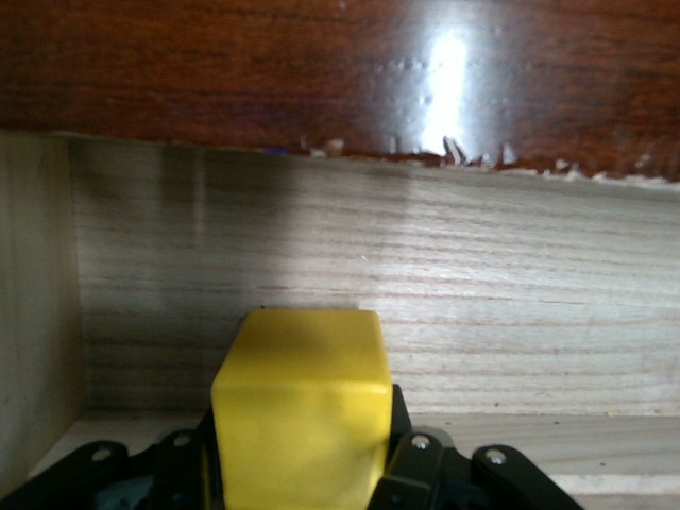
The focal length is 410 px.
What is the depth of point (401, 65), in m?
0.07
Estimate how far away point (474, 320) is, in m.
0.18
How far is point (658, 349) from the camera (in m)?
0.20
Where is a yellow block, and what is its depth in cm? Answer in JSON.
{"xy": [303, 385], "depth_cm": 11.5}
